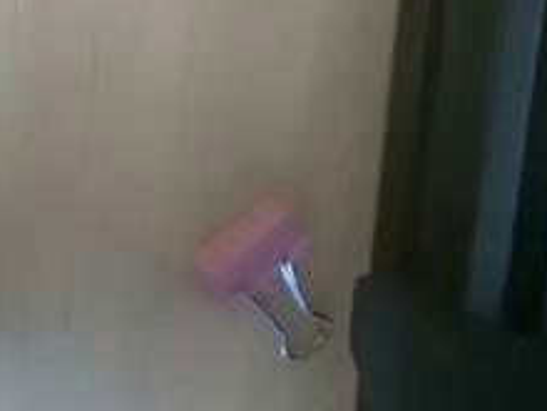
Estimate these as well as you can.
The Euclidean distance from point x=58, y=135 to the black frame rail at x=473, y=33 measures 5.5 centimeters.
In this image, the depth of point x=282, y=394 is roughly 12.2 centimeters.
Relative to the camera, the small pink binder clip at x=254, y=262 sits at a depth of 11.2 centimeters.
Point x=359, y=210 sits 12.0 centimeters from the camera.
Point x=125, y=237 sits 10.6 centimeters from the camera.
